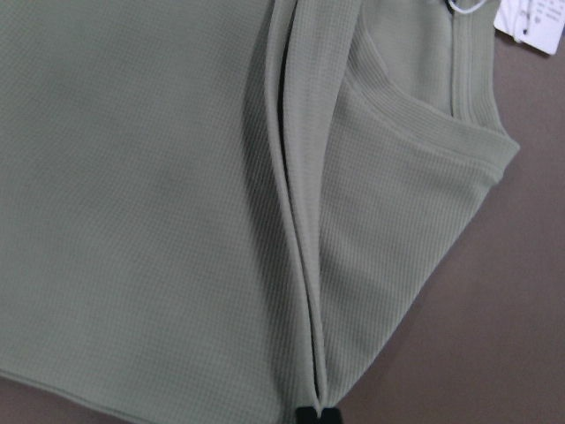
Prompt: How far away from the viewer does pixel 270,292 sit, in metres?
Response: 0.179 m

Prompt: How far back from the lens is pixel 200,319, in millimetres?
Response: 178 mm

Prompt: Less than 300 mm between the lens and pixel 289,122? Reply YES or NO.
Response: YES

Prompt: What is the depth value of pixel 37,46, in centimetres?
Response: 20.1 cm

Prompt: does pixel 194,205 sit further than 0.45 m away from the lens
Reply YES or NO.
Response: NO

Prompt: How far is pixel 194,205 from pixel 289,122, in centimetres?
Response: 6.0 cm

